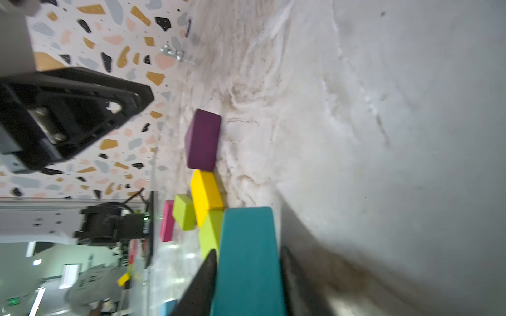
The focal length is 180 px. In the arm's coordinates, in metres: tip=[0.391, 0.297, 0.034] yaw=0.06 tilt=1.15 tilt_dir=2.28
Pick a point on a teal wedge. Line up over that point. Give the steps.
Teal wedge: pixel (248, 227)
Where the gripper would land: (250, 258)
Gap right in the image ≈ 0.005 m
Gap up in the image ≈ 0.014 m
Image right, in the arm's axes = (cos(yaw), sin(yaw)) = (cos(0.06), sin(0.06)) = (0.998, 0.060)
Image up, in the arm's axes = (-sin(yaw), cos(yaw)) = (-0.060, 0.998)
Move = gap right × image right + gap up × image up = 0.005 × (0.998, 0.060) + 0.014 × (-0.060, 0.998) = (0.004, 0.014) m
Target = tip + move = (0.391, 0.297) + (0.004, 0.014) = (0.395, 0.311) m
Distance to move = √(0.004² + 0.014²) = 0.015 m
Lined up already (within 0.02 m)? 0.015 < 0.02, so yes
